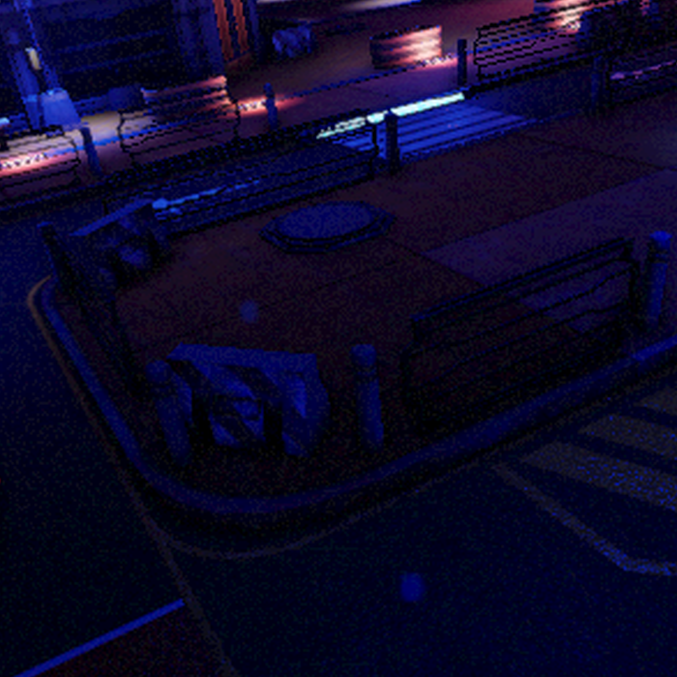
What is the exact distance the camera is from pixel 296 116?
19.7m

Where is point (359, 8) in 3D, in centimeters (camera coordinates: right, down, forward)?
(94, -1605, 3911)

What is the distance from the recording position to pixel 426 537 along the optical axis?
6.10m

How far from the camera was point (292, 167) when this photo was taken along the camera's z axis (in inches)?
646

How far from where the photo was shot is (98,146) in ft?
64.0

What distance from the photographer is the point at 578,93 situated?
19037mm

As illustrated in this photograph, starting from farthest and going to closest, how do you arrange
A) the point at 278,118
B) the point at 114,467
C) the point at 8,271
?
the point at 278,118 > the point at 8,271 > the point at 114,467

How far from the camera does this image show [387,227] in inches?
469

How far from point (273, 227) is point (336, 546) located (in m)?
7.27

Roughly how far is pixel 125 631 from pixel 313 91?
19094 millimetres

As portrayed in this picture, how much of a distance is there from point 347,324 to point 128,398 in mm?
2805

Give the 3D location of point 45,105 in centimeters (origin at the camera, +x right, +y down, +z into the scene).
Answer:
(-816, -630, 2120)

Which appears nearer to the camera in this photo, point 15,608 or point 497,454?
point 15,608

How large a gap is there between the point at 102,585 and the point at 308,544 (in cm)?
177

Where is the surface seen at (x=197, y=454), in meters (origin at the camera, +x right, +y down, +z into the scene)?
(-1.40, 1.17, 7.19)

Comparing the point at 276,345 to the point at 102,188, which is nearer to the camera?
the point at 276,345

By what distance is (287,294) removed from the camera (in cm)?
1025

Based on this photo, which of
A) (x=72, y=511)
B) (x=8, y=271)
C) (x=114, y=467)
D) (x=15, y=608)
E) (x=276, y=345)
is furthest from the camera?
(x=8, y=271)

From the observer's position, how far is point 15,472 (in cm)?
757

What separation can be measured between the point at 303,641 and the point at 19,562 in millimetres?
2823

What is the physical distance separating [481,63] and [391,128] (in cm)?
1016

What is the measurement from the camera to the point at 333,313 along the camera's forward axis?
9.58 m

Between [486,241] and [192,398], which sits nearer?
[192,398]
